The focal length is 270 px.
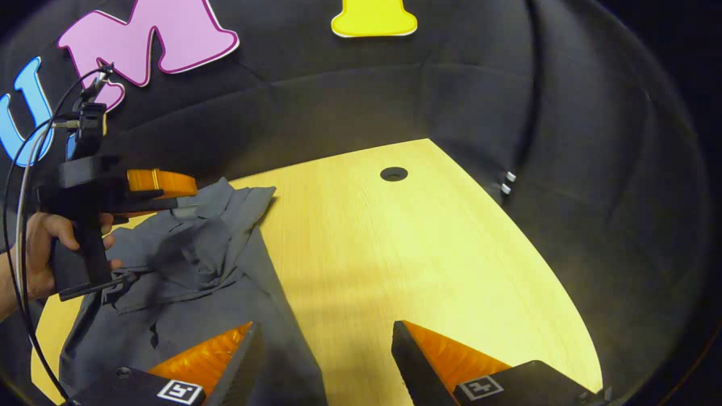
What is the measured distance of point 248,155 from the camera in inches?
21.34

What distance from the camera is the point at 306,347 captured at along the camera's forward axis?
242mm

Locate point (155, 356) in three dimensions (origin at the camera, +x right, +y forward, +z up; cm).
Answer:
(-27.4, 20.5, -24.0)

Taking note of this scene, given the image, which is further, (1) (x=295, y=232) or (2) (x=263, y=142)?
(2) (x=263, y=142)

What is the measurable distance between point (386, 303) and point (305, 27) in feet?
1.675

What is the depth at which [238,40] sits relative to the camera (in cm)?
32.7

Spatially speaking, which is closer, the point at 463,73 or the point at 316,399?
the point at 316,399

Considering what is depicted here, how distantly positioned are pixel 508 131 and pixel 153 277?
90.9 centimetres

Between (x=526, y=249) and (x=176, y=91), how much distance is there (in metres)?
0.670

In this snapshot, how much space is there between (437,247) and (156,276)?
1.584ft

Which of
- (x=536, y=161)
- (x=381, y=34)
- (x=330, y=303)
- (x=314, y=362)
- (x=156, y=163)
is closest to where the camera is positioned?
(x=314, y=362)

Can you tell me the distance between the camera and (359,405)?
17.8 cm

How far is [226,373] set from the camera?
7.4 centimetres

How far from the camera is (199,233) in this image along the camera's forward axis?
0.392m

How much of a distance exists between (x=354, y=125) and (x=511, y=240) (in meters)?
0.421

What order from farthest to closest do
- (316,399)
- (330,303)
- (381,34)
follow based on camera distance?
(381,34)
(330,303)
(316,399)

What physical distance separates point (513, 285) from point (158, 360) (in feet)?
1.604

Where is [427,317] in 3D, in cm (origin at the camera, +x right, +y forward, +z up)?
(8.1, 26.0, -14.5)

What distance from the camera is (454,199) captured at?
1.442 ft

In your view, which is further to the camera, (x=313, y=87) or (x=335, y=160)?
(x=335, y=160)

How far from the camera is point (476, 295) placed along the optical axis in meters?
0.276

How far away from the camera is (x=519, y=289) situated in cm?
26.9

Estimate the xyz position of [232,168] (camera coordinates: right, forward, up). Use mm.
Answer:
(-302, 556, 98)
